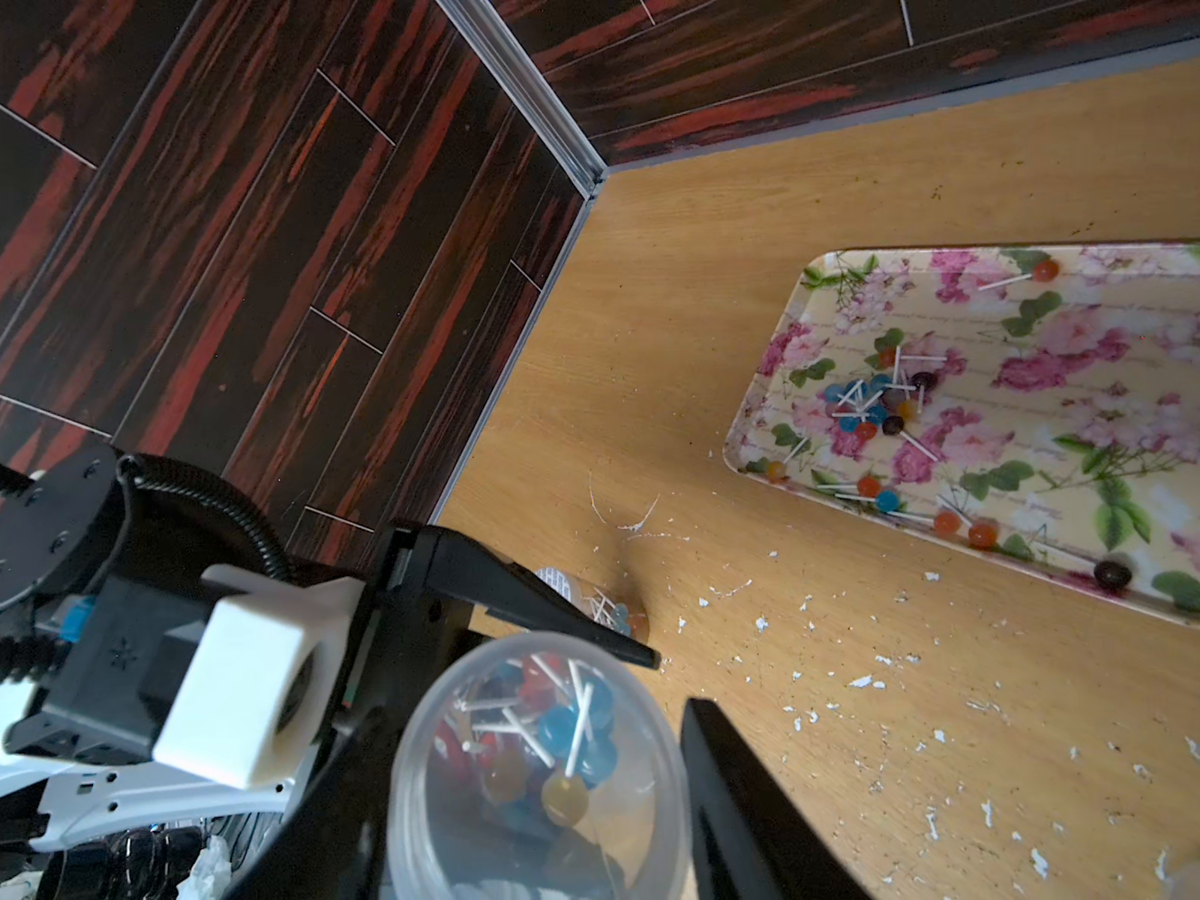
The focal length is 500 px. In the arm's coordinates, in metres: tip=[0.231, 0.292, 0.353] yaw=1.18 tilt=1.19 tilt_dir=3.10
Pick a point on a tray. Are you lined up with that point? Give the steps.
Tray: at (819, 428)
Spot straight below the gripper: (893, 788)
Error right in the picture ≈ 0.030 m (measured parallel to the ground, though from here the point appears left of the landing spot)
Error up in the picture ≈ 0.237 m
Picture right, in the arm's axes = (cos(yaw), sin(yaw)) = (cos(1.18), sin(1.18)) = (0.381, 0.925)
Picture up, in the arm's axes = (-sin(yaw), cos(yaw)) = (-0.925, 0.381)
Move = error right × picture right + error up × picture up = 0.030 × (0.381, 0.925) + 0.237 × (-0.925, 0.381) = (-0.208, 0.118) m
Goal = tip + move = (0.231, 0.292) + (-0.208, 0.118) = (0.023, 0.410) m
Distance to move = √((-0.208)² + 0.118²) = 0.239 m
Lined up (within 0.02 m)? 0.239 ≥ 0.02, so no
